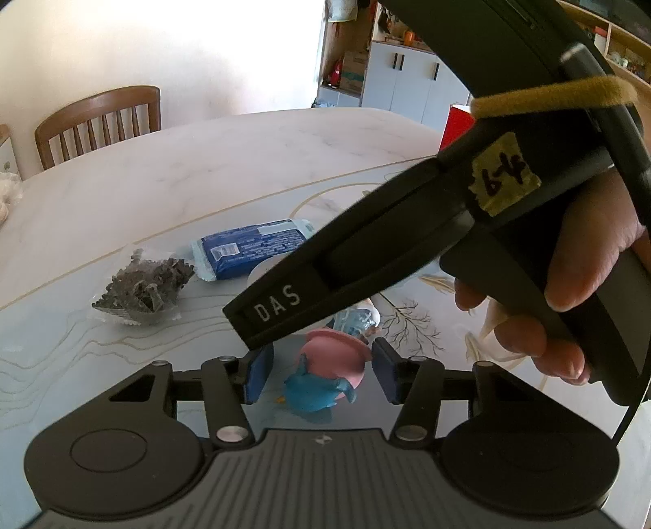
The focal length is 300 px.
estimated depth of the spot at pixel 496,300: 10.4 cm
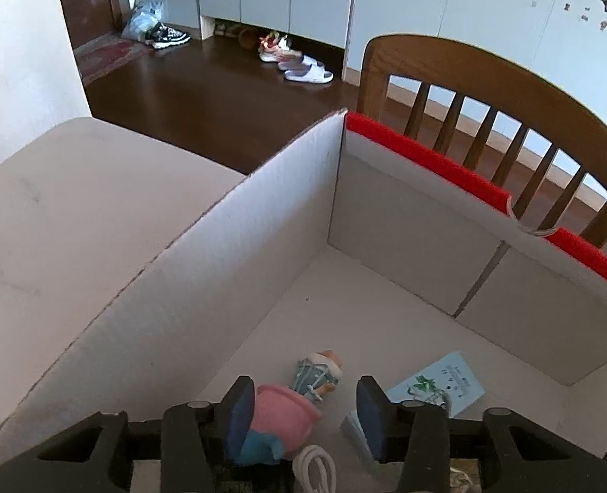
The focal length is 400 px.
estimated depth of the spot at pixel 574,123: 41.9 cm
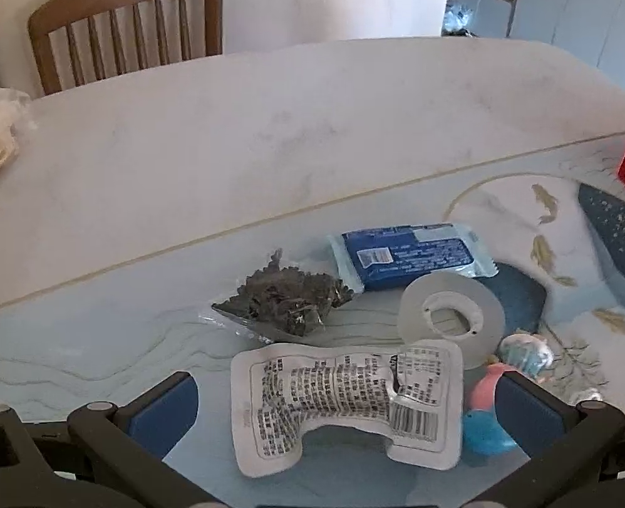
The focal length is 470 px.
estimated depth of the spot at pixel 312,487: 18.5 cm
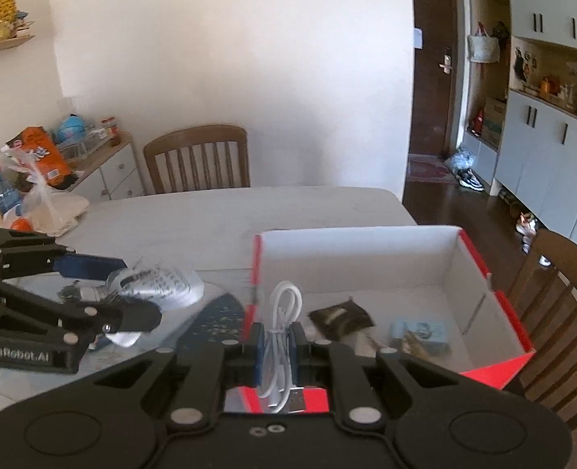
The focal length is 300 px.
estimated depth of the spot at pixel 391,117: 119.2 cm
